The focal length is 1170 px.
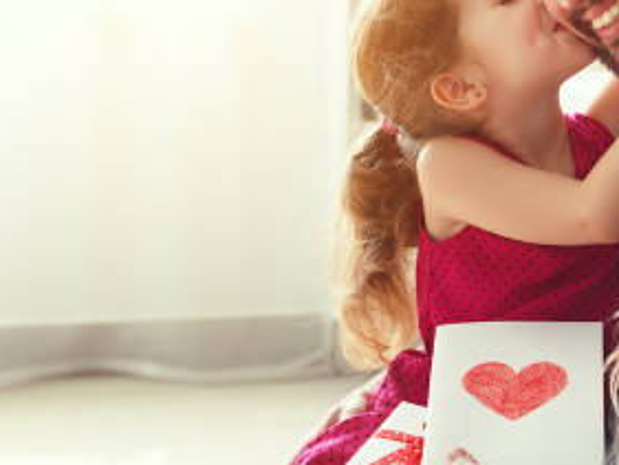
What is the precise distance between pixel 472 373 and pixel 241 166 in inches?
76.6

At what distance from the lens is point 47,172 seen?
293cm

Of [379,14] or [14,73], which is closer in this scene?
[379,14]

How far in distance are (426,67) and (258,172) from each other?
1.66 meters

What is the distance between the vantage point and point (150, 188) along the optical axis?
2.99 meters

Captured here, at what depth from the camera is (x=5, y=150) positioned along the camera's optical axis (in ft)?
9.47

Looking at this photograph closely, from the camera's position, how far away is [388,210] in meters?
1.53

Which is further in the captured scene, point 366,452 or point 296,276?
point 296,276

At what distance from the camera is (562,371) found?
1093mm

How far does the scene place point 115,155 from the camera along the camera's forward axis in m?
2.97

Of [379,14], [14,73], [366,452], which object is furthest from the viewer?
[14,73]

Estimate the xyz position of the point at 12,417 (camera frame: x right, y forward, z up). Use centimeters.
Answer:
(-67, 272, -42)

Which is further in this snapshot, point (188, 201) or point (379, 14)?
point (188, 201)

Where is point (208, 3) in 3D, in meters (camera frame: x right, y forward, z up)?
(-0.25, 2.98, 0.58)

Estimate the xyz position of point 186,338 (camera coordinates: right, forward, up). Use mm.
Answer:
(-312, 3010, -269)

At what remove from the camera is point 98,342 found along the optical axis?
3.03m

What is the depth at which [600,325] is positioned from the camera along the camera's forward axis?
113cm

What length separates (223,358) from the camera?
3.02 metres

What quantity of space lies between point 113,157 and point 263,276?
1.59 feet

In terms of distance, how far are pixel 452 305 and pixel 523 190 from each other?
6.8 inches

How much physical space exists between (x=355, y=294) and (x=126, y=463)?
3.35 ft

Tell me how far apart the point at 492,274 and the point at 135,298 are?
179 centimetres

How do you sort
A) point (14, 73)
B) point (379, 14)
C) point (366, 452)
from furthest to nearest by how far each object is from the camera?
1. point (14, 73)
2. point (379, 14)
3. point (366, 452)
